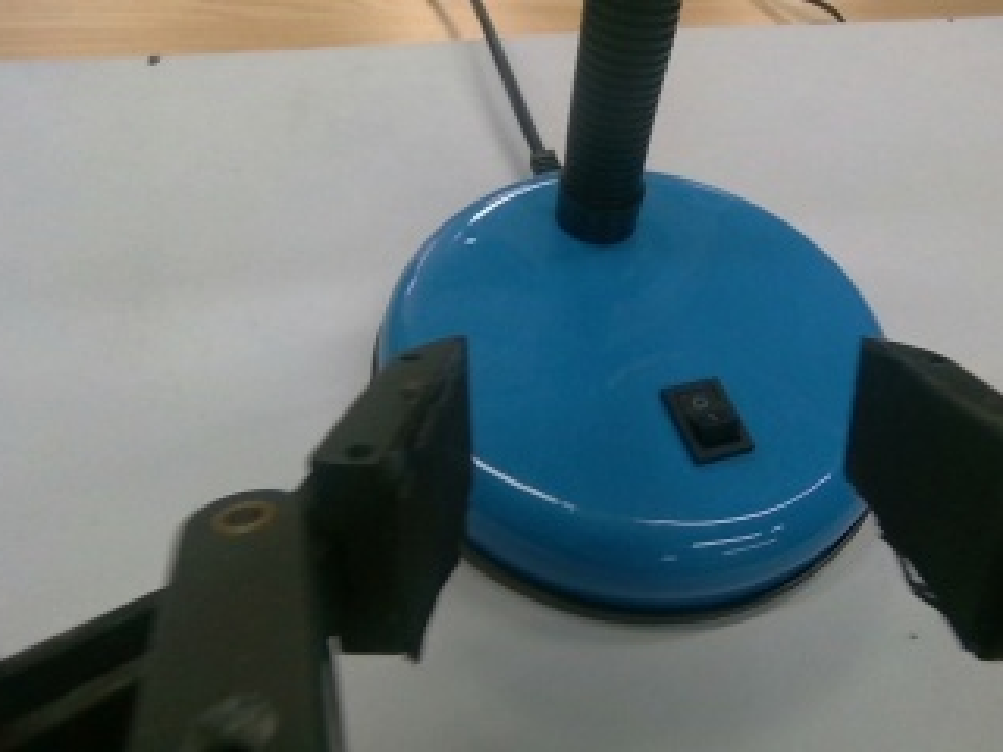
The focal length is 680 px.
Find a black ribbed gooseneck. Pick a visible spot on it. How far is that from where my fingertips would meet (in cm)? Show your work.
Where the fingertips would meet: pixel (653, 388), depth ≈ 11.2 cm
Black ribbed gooseneck: pixel (628, 36), depth ≈ 15.3 cm
Forward = object depth − fingertip depth = 15.3 − 11.2 = 4.1 cm
Right of the fingertips ≈ -0.2 cm
Down from the fingertips ≈ -7.9 cm
Total distance = √(forward² + right² + down²) = √(4.1² + (-0.2)² + (-7.9)²) = 8.9 cm
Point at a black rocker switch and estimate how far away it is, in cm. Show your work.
Position in the image: (706, 415)
Opposite edges: (687, 385), (727, 456)
Size in pixels = √((727 − 687)² + (456 − 385)²) = 81 px
Real size ≈ 1.9 cm
Distance = focal length × real size ÷ size in pixels = 680 × 1.9 ÷ 81 = 16.0 cm
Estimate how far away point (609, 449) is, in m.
0.151
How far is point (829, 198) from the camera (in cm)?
25.9
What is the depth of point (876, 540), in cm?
17.1
